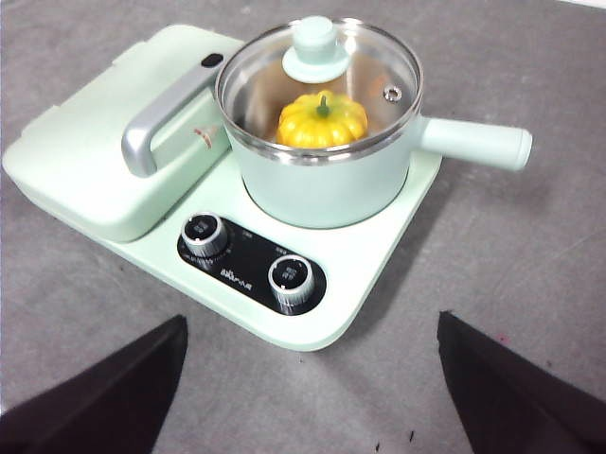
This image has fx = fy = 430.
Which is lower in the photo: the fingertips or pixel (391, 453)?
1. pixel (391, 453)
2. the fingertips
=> 1
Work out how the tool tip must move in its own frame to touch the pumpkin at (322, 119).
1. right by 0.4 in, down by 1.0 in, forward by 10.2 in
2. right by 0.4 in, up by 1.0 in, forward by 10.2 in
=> 2
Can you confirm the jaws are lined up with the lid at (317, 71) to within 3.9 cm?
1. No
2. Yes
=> 1
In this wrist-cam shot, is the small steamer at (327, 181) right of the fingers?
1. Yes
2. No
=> 1
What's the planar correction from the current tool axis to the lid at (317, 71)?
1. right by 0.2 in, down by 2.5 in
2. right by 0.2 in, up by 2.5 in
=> 2
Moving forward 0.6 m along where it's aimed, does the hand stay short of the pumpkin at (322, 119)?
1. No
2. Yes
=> 1
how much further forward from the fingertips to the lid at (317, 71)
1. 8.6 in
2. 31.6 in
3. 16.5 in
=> 1
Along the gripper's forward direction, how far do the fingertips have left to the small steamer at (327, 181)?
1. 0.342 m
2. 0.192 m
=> 2
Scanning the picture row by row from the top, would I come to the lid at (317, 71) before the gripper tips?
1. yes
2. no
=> 1
